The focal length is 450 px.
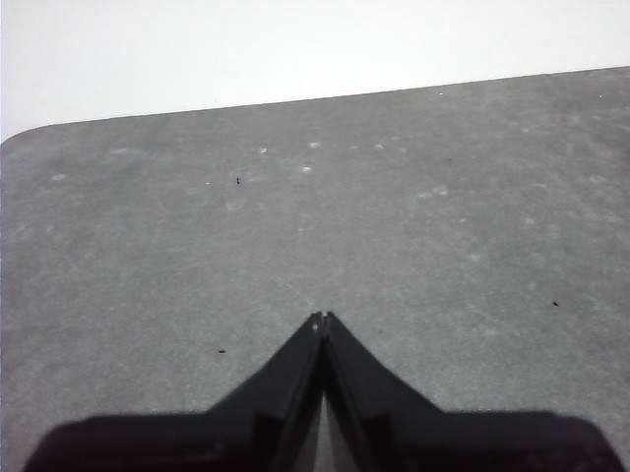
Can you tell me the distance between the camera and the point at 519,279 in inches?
12.46

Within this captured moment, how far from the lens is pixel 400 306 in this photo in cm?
30.3

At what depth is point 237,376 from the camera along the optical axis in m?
0.26

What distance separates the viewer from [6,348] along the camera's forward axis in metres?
0.29

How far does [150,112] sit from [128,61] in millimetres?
78

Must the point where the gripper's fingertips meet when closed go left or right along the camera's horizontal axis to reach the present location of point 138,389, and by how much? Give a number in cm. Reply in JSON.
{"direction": "left", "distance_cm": 10.6}

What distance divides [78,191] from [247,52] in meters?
0.33

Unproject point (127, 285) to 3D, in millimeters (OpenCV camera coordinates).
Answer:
(-149, 37, 342)

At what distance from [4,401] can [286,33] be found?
22.99 inches

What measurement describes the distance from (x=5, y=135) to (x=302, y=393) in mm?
785

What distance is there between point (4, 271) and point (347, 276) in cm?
28.3

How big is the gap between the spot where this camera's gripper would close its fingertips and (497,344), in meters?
0.18

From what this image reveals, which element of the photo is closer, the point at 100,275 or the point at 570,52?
the point at 100,275

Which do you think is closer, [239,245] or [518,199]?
[239,245]

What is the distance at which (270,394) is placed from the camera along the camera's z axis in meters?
0.08

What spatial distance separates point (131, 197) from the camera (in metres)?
0.47

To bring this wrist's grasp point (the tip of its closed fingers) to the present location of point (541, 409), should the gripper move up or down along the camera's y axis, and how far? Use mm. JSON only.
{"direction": "down", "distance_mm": 62}

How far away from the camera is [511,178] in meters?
0.44

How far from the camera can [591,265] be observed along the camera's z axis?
32.4 centimetres

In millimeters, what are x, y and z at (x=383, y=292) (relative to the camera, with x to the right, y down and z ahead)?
(43, 40, 316)

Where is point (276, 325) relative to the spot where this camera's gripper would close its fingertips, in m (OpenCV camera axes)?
(-0.030, 0.032, 0.162)

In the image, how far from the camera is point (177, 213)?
43.0cm

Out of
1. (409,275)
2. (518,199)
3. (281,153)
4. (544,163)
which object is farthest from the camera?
(281,153)

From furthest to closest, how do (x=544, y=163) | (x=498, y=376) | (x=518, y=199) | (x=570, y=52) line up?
1. (x=570, y=52)
2. (x=544, y=163)
3. (x=518, y=199)
4. (x=498, y=376)

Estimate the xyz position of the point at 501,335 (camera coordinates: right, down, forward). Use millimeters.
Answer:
(109, 61, 274)

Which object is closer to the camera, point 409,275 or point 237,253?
point 409,275

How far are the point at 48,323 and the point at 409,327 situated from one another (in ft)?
0.81
